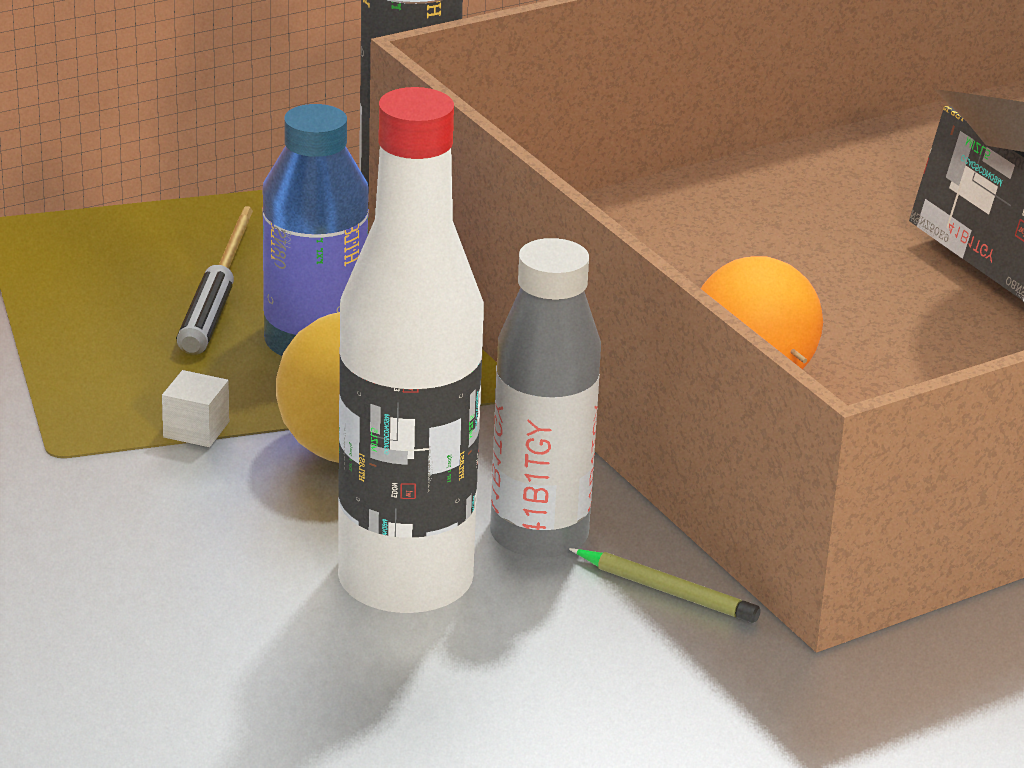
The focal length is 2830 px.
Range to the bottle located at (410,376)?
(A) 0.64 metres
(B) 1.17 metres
B

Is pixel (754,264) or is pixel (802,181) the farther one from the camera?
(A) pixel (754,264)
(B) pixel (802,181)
B

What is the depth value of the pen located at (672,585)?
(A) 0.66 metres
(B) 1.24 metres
B

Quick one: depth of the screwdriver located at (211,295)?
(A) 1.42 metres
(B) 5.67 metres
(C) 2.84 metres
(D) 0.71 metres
A

